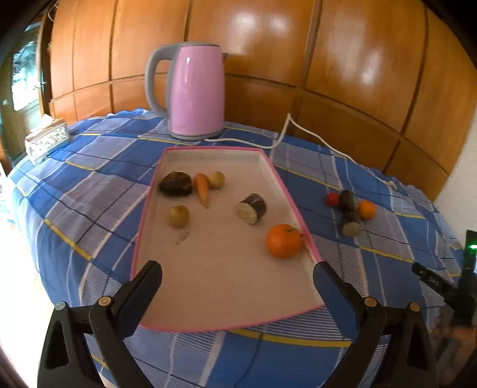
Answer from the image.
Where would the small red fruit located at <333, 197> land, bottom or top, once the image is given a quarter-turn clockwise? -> bottom
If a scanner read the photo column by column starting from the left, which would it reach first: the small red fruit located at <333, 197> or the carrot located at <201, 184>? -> the carrot
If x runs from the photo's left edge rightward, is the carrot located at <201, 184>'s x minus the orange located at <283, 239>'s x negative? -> yes
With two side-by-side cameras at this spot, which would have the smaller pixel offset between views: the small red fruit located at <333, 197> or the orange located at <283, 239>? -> the small red fruit
